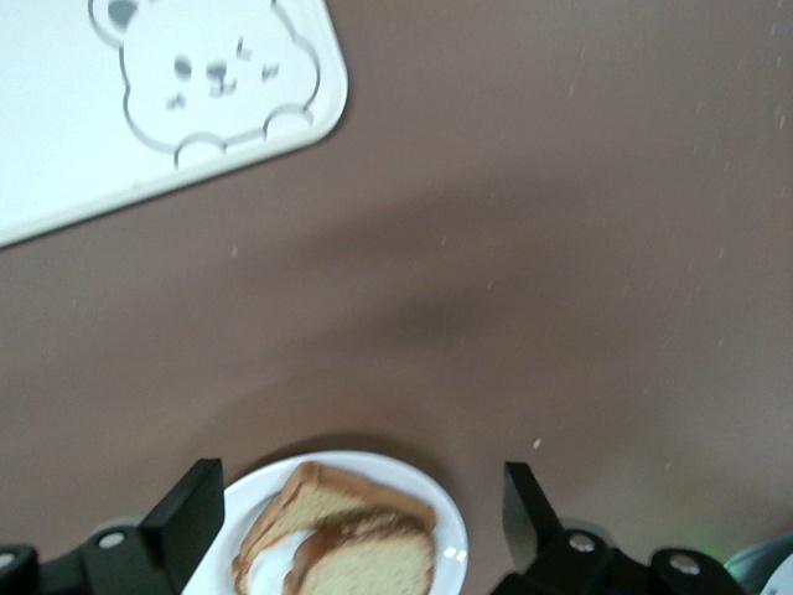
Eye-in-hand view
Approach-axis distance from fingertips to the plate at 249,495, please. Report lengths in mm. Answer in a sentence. The gripper's remaining advance to be level with the plate at 249,495 is 157 mm.
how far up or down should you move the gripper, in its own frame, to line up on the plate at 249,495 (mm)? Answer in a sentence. Measured in the wrist cam image, the plate at 249,495's vertical distance from the end effector's aim line is 94 mm down.
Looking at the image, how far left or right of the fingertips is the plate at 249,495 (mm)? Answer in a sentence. For the fingers to line up with the plate at 249,495, the hand should shift 91 mm to the left.
